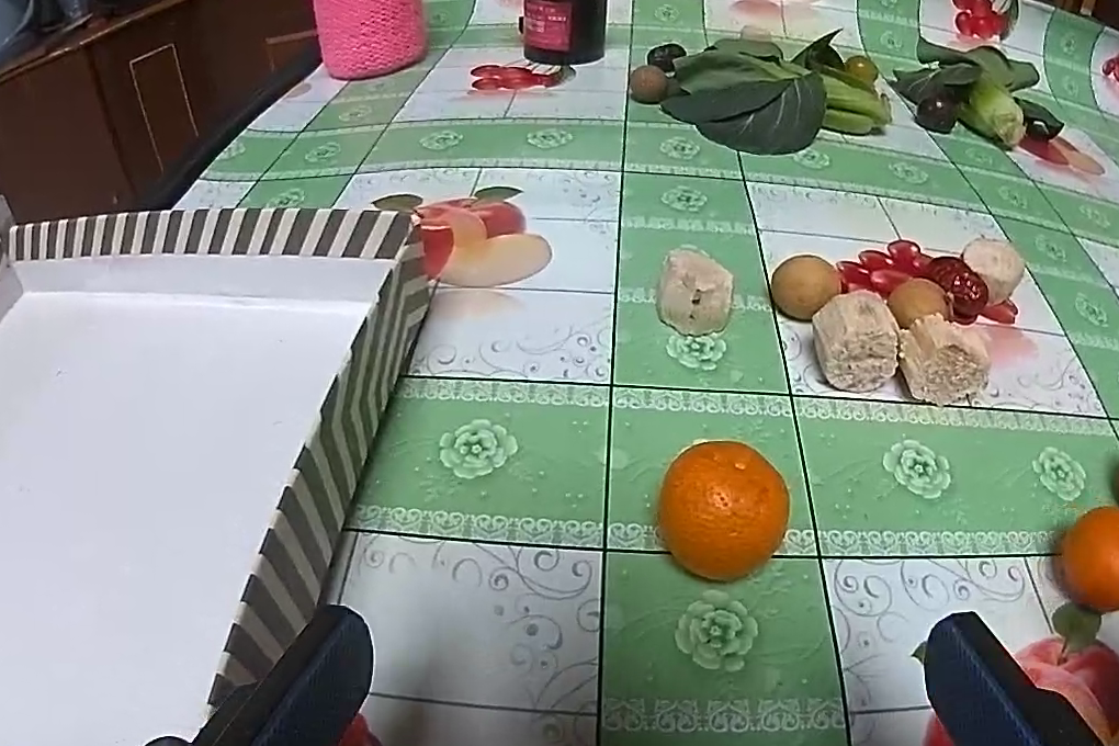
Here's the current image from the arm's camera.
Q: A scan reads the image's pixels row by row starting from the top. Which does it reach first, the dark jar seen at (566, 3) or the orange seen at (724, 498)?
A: The dark jar
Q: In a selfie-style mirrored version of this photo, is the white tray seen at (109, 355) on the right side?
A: Yes
